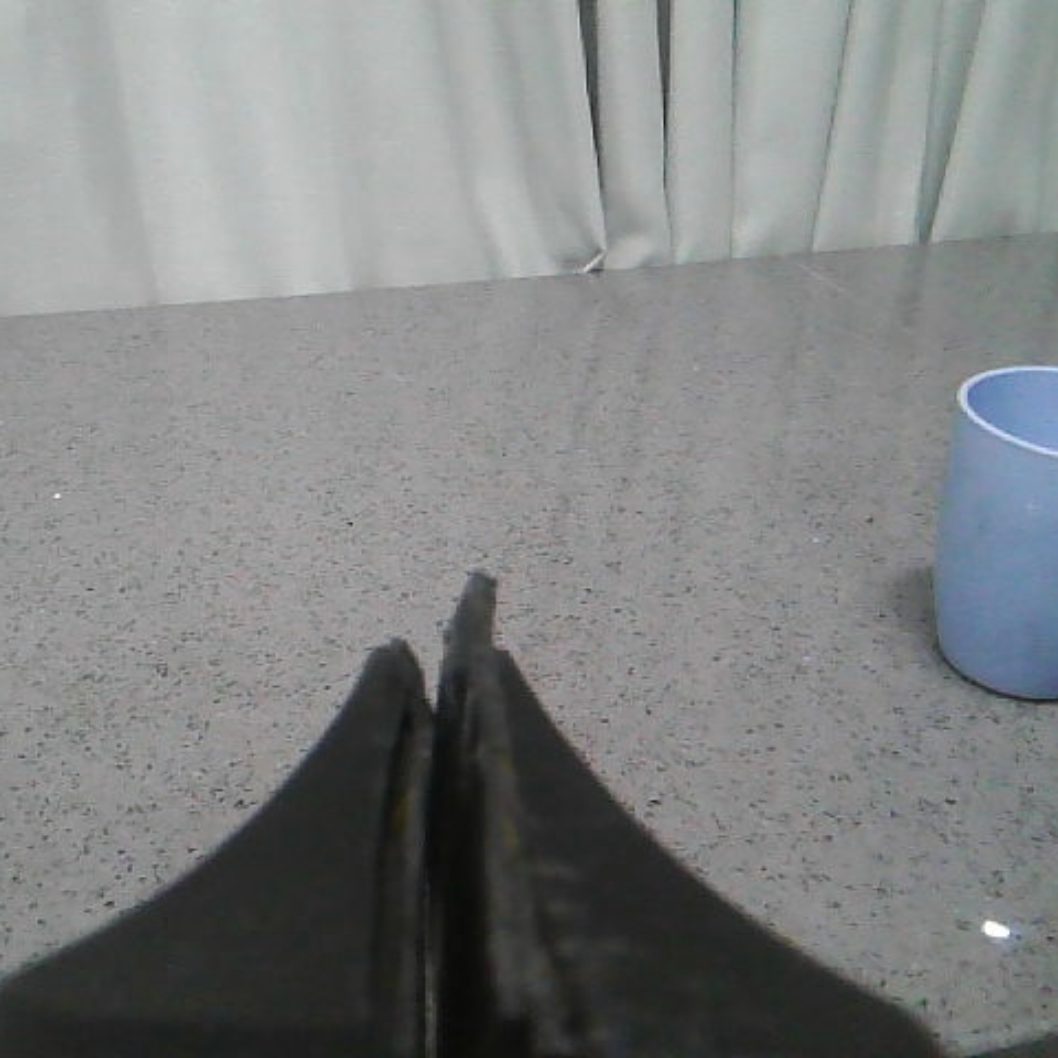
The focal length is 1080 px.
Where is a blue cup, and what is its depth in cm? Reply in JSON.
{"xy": [1045, 532], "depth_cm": 35.8}
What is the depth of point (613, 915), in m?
0.066
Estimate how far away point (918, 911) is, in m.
0.321
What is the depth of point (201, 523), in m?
0.521
